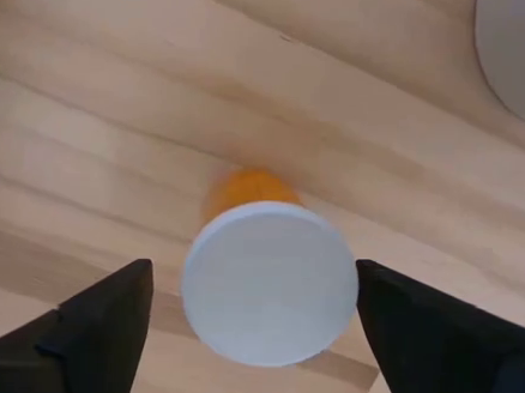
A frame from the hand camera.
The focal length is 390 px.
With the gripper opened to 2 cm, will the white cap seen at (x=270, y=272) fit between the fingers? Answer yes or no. no
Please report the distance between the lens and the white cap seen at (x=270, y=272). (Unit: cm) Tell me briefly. The camera is 9.9 cm from the white cap seen at (x=270, y=272).
